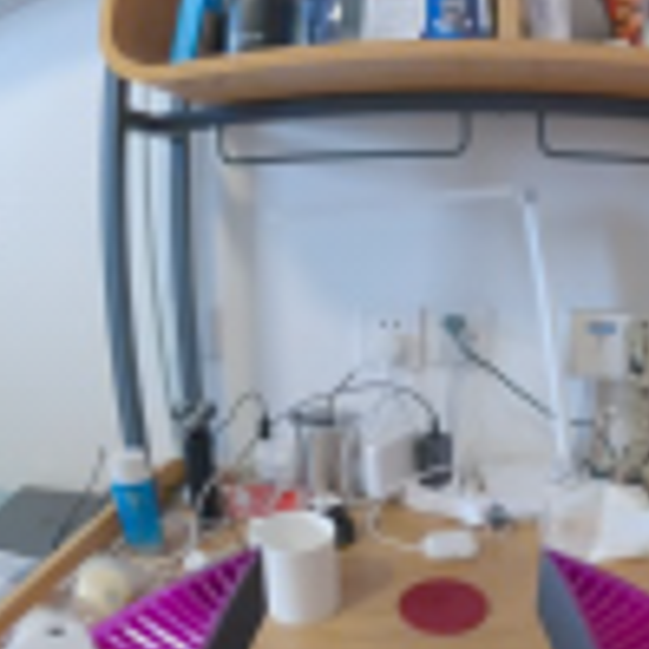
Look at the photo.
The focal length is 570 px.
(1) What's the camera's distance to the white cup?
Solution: 462 millimeters.
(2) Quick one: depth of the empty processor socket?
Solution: Not in this picture.
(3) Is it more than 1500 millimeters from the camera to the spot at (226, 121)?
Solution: Nope.
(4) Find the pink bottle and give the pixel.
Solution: Not in the image.
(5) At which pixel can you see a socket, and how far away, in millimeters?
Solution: (429, 331), 749 millimeters
